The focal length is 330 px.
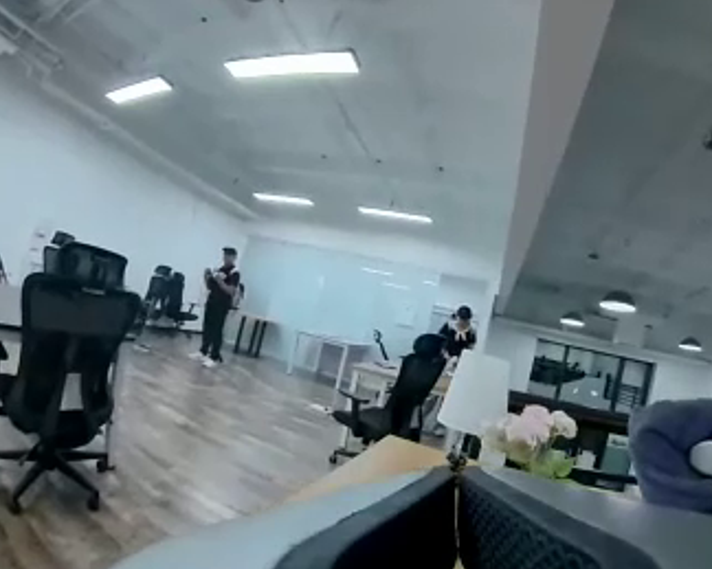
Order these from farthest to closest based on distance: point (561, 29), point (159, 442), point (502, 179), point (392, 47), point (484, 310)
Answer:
point (484, 310)
point (502, 179)
point (392, 47)
point (159, 442)
point (561, 29)

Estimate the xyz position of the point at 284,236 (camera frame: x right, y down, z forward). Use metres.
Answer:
(-1.199, -0.803, 5.693)

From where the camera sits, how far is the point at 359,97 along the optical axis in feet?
11.71

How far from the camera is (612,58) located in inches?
67.83

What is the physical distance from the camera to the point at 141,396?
2.80 m

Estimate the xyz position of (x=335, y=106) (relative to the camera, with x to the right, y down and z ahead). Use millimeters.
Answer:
(-315, -2098, 3803)

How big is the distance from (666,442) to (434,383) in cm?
213.4

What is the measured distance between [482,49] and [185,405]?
4.03m

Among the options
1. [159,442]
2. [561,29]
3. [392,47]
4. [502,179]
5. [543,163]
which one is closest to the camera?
[561,29]

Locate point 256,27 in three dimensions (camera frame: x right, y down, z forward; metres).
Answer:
(-1.073, -2.437, 2.857)

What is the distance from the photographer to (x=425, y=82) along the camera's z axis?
3022mm

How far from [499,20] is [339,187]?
12.780 feet

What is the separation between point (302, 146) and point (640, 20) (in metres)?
4.40

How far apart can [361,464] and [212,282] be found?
414.1cm

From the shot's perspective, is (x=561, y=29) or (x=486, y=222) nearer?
(x=561, y=29)

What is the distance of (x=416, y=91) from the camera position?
3177 mm

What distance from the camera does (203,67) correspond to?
3.60 metres

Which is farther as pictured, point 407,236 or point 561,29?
point 407,236

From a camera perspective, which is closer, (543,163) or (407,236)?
(543,163)

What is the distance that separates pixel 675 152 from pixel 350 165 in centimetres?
427.9

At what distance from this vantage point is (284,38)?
2937 millimetres

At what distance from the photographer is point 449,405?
66.7 centimetres

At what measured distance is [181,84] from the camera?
401.7 centimetres
